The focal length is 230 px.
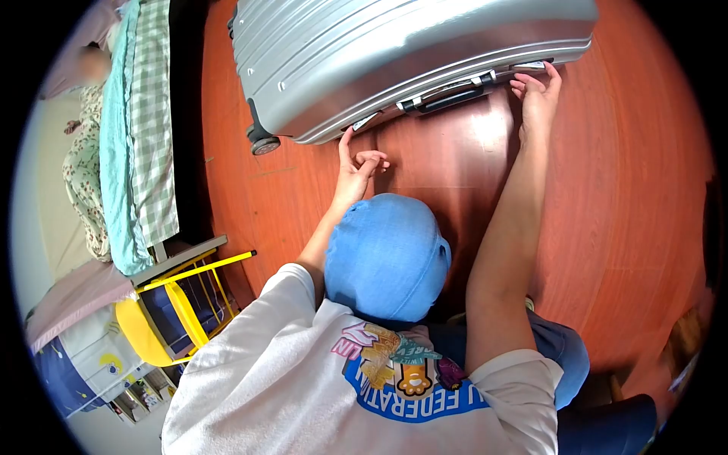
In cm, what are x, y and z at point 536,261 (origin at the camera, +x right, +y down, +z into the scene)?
(41.1, 6.5, 45.2)

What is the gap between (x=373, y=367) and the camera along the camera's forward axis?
0.676 feet

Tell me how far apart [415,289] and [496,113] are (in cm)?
42.3

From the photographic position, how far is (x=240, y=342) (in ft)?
0.572

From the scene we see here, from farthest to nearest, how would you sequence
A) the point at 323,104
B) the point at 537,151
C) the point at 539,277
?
1. the point at 539,277
2. the point at 323,104
3. the point at 537,151

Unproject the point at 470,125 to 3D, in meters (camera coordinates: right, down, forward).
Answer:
(0.228, -0.239, 0.435)

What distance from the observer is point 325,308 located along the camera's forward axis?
23.2cm

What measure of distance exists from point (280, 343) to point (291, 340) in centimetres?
1.0

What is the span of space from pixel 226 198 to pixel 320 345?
99.9 centimetres

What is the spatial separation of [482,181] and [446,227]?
0.457 feet

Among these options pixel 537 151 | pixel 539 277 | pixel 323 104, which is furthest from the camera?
pixel 539 277

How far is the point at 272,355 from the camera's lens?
0.515ft

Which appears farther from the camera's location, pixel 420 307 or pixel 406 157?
pixel 406 157

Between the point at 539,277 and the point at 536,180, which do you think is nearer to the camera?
the point at 536,180

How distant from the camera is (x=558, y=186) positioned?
37.5 centimetres

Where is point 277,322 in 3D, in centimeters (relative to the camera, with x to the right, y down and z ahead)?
(-9.8, 9.7, 23.2)

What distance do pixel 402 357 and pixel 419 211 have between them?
17.7 centimetres

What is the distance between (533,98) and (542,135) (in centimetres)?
5.5

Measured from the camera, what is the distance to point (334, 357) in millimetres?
205

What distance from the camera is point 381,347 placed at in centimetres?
23.4

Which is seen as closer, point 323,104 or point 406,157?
point 323,104

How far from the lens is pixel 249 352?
0.175 meters

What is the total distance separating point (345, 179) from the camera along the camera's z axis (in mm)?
368
